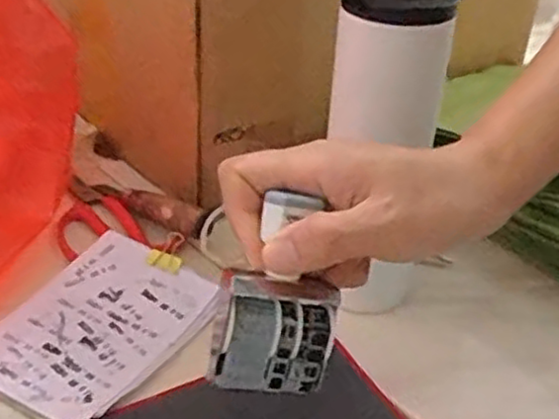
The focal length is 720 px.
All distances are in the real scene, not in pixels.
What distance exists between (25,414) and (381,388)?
21.0cm

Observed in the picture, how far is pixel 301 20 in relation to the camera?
538 millimetres

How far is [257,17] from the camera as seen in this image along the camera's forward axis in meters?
0.523

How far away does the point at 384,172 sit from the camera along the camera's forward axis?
0.930 feet

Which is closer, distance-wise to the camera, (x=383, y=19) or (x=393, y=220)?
(x=393, y=220)

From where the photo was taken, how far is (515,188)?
0.304m

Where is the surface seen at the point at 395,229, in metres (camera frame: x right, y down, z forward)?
(0.045, 0.008, 0.277)

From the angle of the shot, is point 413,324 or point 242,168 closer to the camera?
point 242,168

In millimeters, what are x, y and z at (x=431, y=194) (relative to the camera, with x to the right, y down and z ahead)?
(61, -6, 286)

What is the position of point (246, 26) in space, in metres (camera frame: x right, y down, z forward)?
(-0.024, -0.134, 0.522)

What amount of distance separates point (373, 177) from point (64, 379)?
255 millimetres

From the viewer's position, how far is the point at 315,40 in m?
0.551

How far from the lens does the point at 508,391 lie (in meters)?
0.450

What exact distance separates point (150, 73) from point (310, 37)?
127 mm

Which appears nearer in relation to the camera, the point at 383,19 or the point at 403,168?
the point at 403,168

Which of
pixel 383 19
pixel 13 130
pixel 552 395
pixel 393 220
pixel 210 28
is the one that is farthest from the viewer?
pixel 13 130

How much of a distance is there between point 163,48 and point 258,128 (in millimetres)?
94

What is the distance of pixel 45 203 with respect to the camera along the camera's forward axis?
559 millimetres

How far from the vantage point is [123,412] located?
16.63 inches

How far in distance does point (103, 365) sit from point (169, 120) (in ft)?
0.706

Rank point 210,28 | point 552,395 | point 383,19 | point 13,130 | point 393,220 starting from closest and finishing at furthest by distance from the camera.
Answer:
point 393,220
point 383,19
point 552,395
point 210,28
point 13,130

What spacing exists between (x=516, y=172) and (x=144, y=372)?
0.860ft

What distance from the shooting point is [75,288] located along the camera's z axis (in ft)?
1.651
